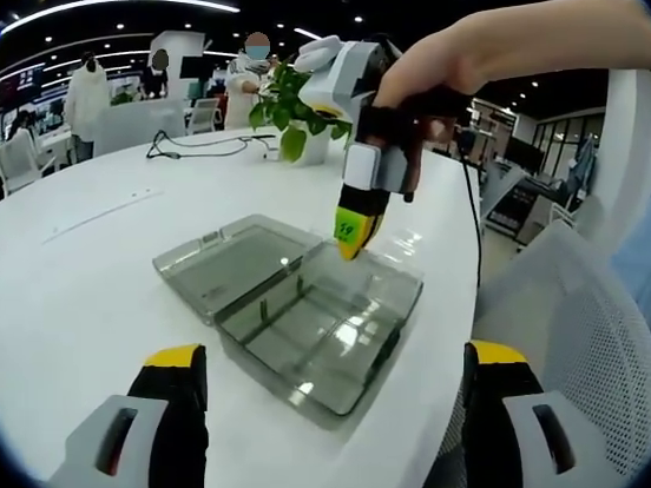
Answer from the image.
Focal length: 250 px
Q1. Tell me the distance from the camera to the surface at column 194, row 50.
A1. ~3379mm

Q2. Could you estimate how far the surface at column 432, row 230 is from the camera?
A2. ~453mm

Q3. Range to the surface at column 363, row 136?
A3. ~160mm

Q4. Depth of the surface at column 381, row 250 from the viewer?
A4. ~361mm

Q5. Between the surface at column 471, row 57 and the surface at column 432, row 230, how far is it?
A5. ~372mm

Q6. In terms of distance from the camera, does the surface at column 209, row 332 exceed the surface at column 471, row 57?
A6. yes

